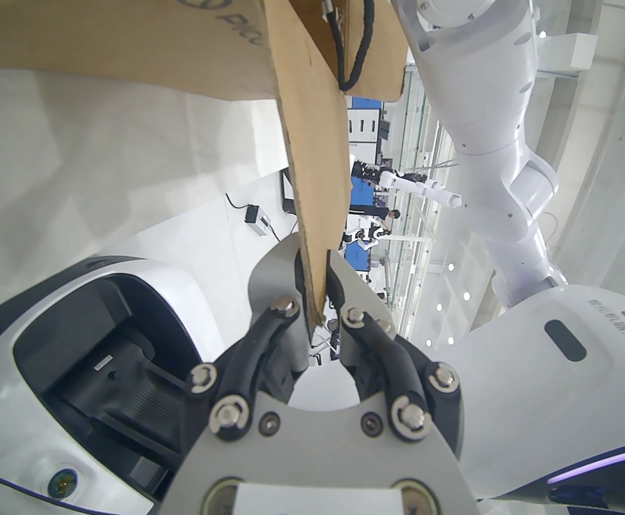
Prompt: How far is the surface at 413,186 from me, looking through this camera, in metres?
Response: 2.001 m.

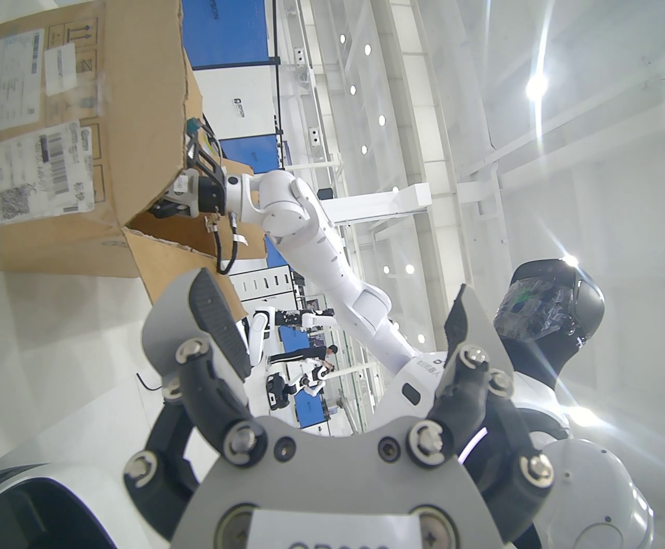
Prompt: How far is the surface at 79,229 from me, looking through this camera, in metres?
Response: 0.188 m.

